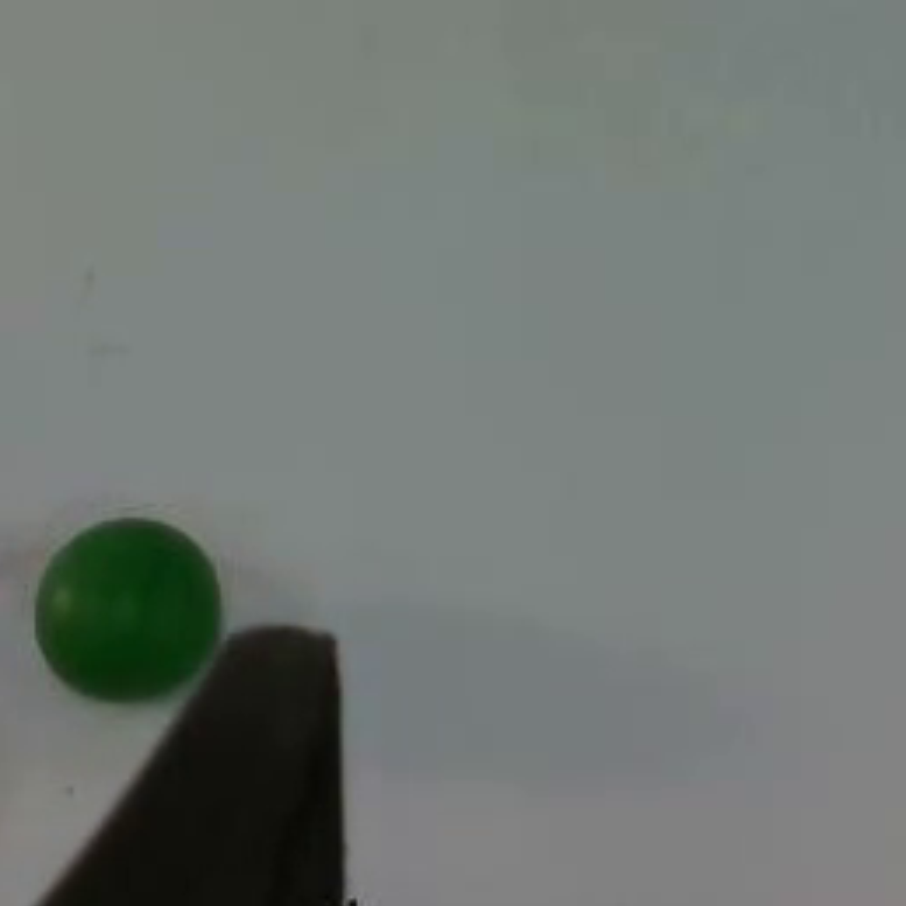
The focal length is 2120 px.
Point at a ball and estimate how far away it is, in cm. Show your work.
Pixel: (127, 613)
Edges: (36, 610), (222, 610)
Apparent size = 222 - 36 = 186 px
Real size ~ 4.4 cm
Distance = focal length * real size / apparent size = 2120 * 4.4 / 186 = 50.2 cm
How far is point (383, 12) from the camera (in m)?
0.70
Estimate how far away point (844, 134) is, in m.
0.67
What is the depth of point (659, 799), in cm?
51.0
